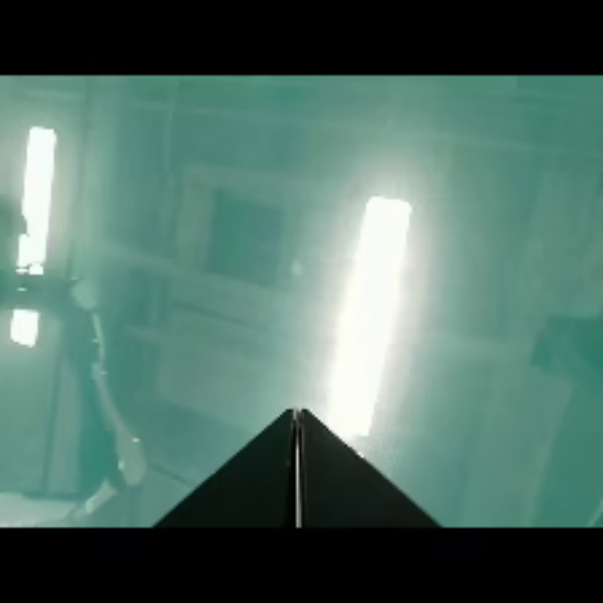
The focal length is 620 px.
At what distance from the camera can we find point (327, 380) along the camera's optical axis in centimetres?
41.0

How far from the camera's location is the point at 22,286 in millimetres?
516

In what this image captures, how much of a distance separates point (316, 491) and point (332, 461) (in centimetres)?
1.2

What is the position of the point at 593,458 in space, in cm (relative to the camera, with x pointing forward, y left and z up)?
(33.7, -18.0, -6.7)

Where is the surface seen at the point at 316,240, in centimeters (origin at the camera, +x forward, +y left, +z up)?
(40.1, -3.5, 6.1)

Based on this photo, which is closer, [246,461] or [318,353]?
[246,461]

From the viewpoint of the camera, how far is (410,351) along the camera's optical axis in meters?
0.380

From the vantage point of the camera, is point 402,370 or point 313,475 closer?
point 313,475

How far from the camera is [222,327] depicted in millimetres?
445

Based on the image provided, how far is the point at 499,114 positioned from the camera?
0.337 m

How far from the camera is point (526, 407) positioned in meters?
0.352

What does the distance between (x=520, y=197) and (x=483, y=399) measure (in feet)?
0.382

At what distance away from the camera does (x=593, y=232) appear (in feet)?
1.056

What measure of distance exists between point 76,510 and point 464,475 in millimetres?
326

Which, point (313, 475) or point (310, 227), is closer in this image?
point (313, 475)

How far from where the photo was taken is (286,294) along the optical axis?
1.371ft

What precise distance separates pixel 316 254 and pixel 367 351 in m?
0.071

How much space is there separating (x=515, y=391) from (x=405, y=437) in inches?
2.86

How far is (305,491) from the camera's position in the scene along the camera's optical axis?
0.133 meters

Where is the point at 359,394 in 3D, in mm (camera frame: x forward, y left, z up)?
(400, -63, -39)

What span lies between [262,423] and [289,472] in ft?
0.990
